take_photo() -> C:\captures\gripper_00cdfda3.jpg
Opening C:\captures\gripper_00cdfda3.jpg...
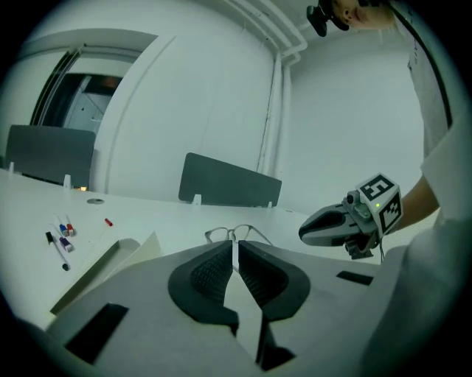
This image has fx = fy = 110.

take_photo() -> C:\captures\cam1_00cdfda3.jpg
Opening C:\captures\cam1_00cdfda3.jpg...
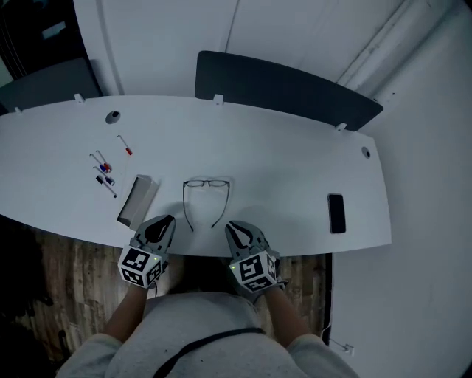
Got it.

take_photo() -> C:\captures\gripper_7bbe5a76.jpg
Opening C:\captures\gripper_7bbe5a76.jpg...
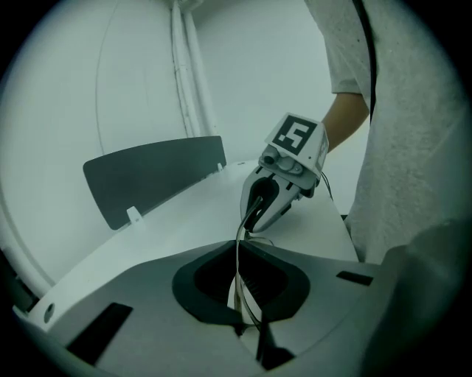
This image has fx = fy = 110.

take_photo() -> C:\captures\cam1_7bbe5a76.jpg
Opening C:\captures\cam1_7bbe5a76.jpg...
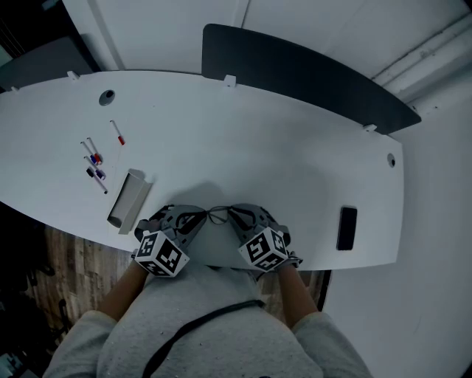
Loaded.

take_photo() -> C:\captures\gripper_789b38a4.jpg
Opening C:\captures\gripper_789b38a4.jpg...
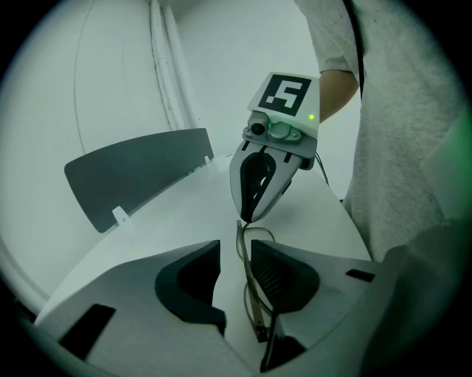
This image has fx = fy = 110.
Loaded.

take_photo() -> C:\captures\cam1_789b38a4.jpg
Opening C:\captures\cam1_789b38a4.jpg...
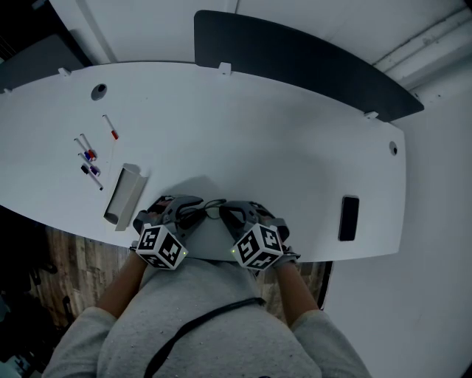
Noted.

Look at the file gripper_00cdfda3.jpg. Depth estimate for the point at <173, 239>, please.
about 0.236 metres

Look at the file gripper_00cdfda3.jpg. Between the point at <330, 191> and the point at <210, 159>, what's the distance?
about 0.969 metres

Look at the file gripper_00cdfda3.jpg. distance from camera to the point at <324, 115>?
about 0.830 metres

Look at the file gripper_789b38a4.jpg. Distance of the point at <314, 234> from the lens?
about 0.132 metres

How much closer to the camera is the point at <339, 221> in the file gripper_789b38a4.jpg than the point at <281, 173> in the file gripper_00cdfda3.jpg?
0.916 metres

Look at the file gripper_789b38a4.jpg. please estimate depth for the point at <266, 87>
about 0.115 metres

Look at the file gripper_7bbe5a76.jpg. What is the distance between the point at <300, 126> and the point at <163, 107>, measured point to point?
about 0.787 metres

